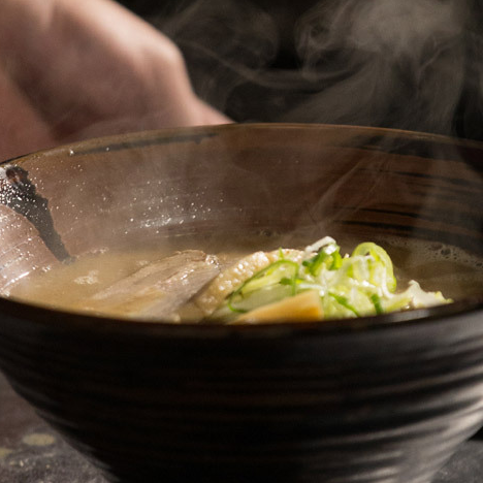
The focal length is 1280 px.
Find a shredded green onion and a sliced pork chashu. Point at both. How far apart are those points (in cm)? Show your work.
Shredded green onion: at (330, 282), depth ≈ 34.6 cm
Sliced pork chashu: at (157, 287), depth ≈ 38.4 cm
Gap across the image ≈ 4.7 cm
Depth gap = 38.4 − 34.6 = 3.8 cm
Straight-line distance = √(gap across the image² + depth gap²) = √(4.7² + 3.8²) = 6.0 cm
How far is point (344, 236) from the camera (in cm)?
42.6
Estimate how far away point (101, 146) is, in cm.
41.7
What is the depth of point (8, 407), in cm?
48.0
